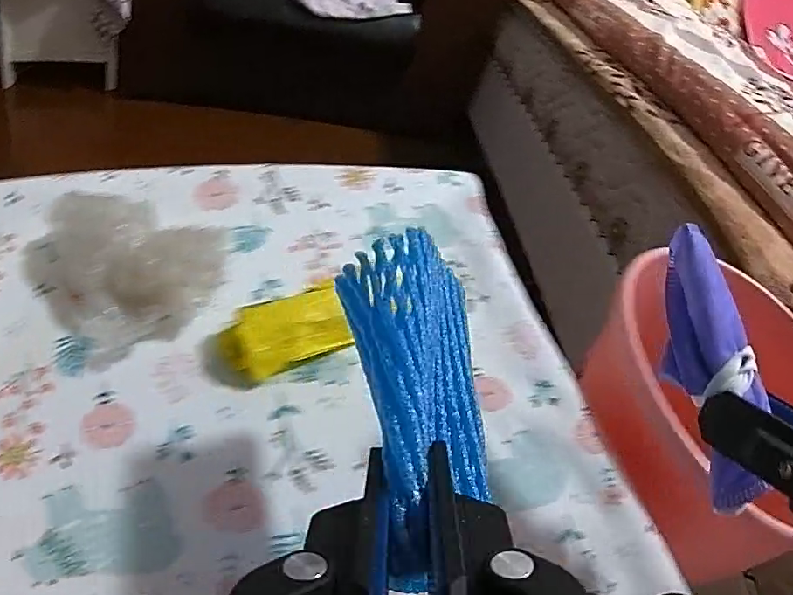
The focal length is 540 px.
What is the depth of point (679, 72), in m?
0.673
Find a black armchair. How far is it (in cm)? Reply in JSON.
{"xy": [217, 33], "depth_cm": 108.6}
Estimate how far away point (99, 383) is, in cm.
20.0
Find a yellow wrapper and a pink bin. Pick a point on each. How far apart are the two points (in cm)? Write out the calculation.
Yellow wrapper: pixel (271, 336), depth ≈ 21.7 cm
Pink bin: pixel (644, 419), depth ≈ 23.8 cm
Difference in the image plane ≈ 17.5 cm
Depth difference = 23.8 - 21.7 = 2.1 cm
Distance = sqrt(difference in the image plane^2 + depth difference^2) = sqrt(17.5^2 + 2.1^2) = 17.6 cm
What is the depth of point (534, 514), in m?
0.219
